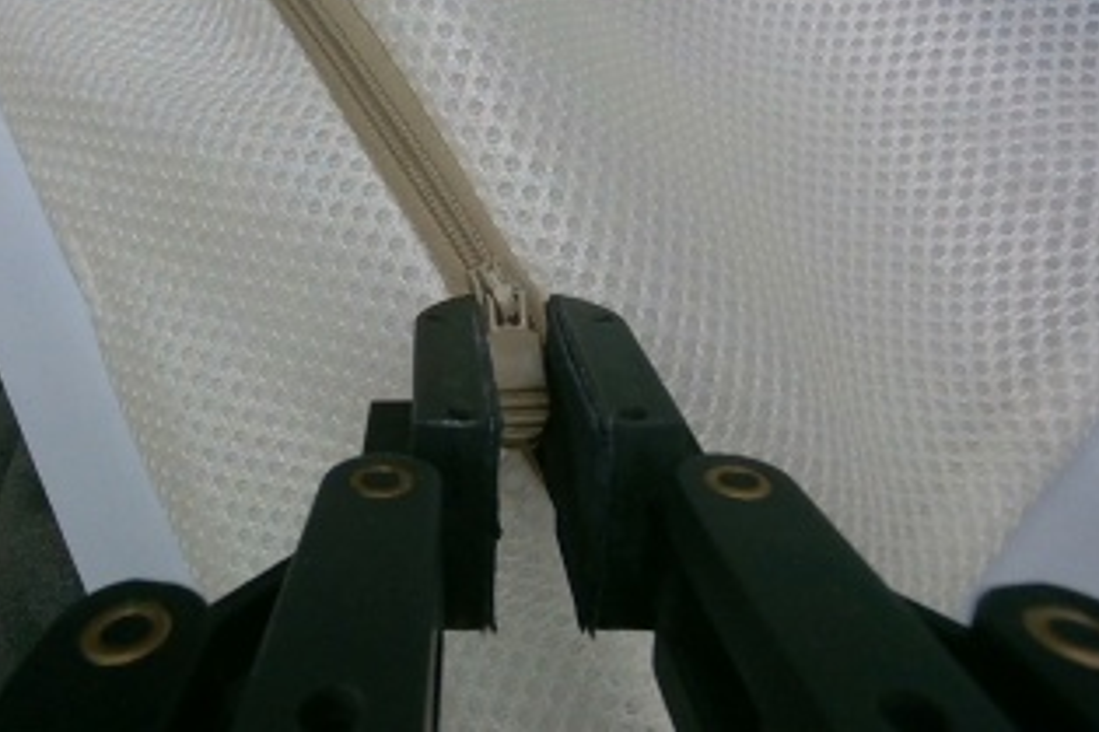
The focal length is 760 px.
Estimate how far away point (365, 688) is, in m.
0.05
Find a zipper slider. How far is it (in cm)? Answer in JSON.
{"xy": [516, 358], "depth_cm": 9.6}
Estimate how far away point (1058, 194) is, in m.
0.16
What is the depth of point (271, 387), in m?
0.11
